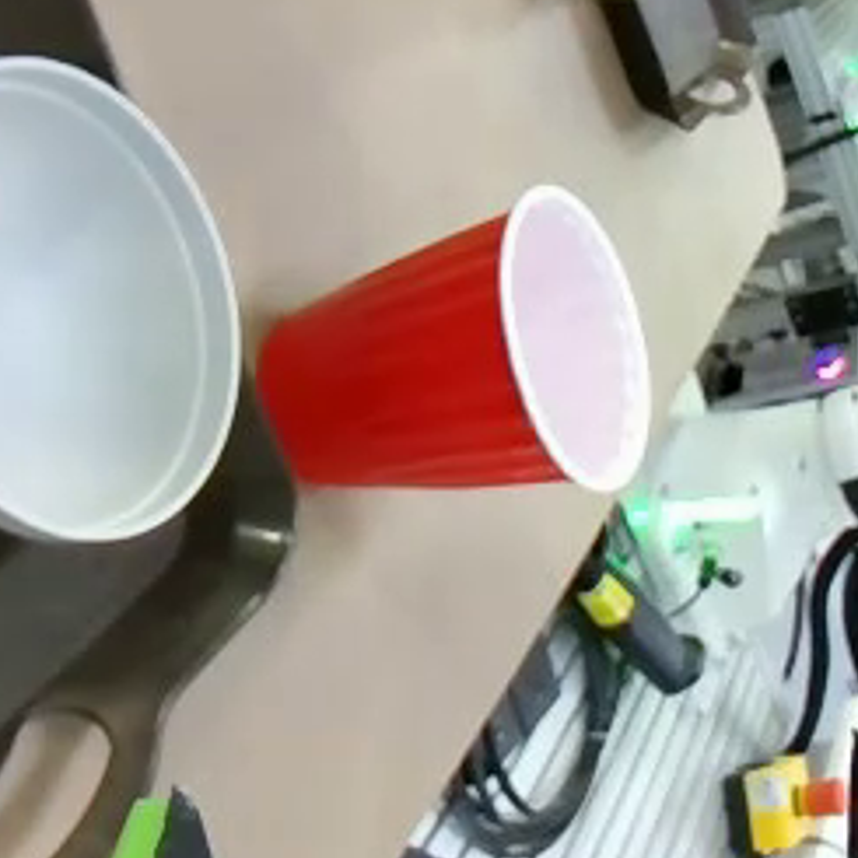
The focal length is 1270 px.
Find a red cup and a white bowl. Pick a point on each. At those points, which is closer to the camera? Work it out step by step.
Red cup: at (485, 358), depth ≈ 35.7 cm
White bowl: at (33, 306), depth ≈ 30.8 cm
Comparison: 30.8 < 35.7
Answer: white bowl
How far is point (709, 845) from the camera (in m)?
1.00
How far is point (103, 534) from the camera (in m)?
0.26
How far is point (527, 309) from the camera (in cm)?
42.0
